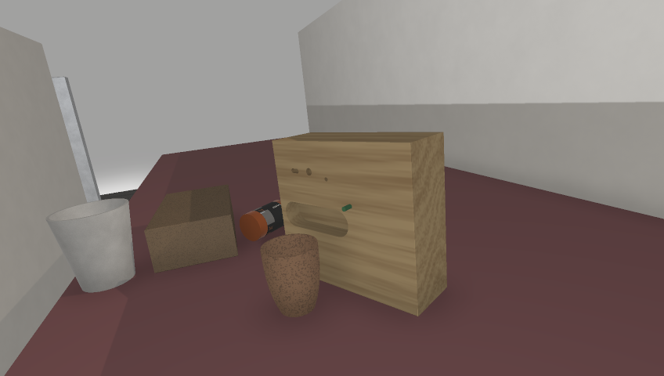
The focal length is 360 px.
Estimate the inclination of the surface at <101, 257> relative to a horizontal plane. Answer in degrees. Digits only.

82

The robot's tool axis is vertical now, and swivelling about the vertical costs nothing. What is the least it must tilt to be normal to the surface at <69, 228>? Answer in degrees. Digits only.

82

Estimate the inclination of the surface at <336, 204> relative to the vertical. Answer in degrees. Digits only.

0

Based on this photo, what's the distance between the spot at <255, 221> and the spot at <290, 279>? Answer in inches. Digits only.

8.5

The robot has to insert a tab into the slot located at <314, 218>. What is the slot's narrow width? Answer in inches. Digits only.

1.1

